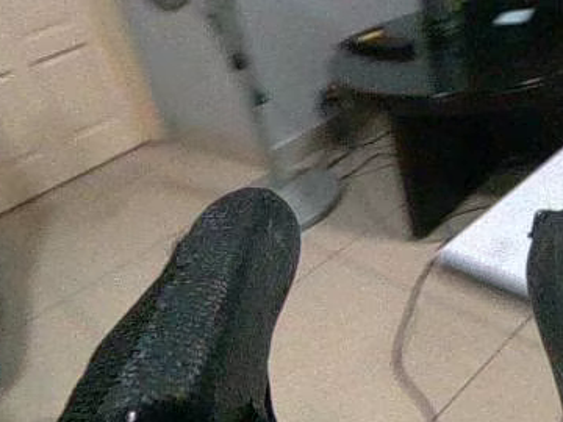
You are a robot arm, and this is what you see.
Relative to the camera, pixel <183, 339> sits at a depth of 6.4 cm.
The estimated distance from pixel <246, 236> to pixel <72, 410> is 2.6 cm.
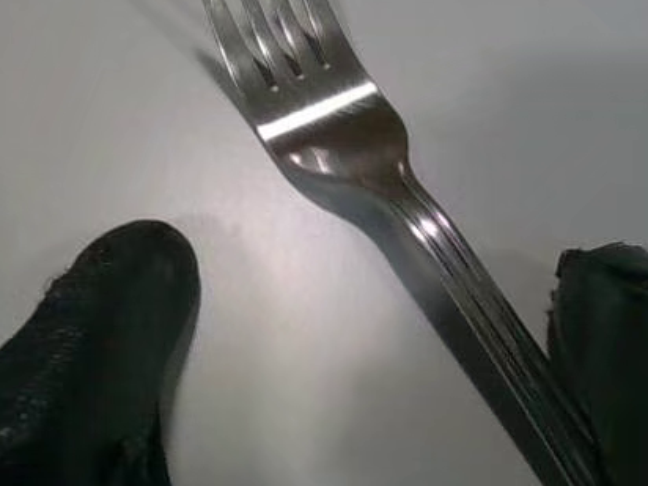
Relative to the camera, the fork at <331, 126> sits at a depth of 11.1 cm.
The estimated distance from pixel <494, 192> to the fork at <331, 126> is 3.1 cm.
